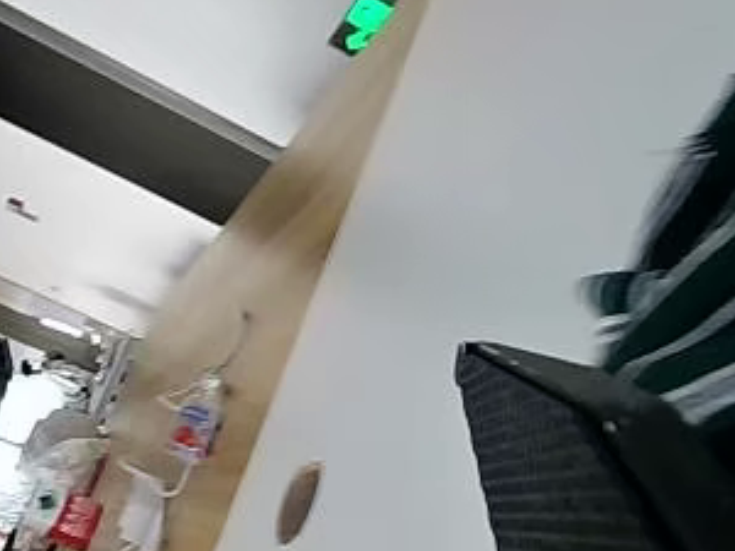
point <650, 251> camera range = 0.239 metres
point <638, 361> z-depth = 0.209 metres
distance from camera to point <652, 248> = 0.240 metres
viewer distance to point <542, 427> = 0.080 metres
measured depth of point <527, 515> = 0.085 metres
